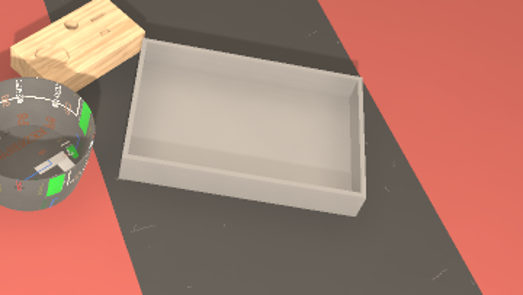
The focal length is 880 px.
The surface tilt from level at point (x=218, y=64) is 90 degrees.
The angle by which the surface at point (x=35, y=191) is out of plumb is 6 degrees.
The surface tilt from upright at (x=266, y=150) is 90 degrees.
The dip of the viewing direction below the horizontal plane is 52 degrees.
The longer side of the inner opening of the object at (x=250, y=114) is 8.9 inches.
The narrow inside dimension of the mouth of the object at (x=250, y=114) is 5.6 inches.
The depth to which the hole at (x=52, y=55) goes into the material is 0.2 inches.
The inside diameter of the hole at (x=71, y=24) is 0.6 inches.
